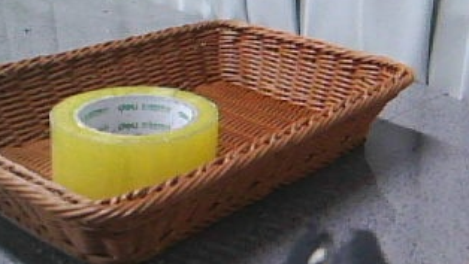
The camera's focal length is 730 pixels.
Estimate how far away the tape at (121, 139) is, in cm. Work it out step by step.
Real size: about 10.4 cm
Opposite edges: (50, 144), (216, 138)
Apparent size = sqrt((216 - 50)^2 + (144 - 138)^2) = 166 px
Depth = focal length * real size / apparent size = 730 * 10.4 / 166 = 45.7 cm
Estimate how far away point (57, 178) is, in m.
0.47
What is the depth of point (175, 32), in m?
0.69
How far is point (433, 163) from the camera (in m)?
0.60
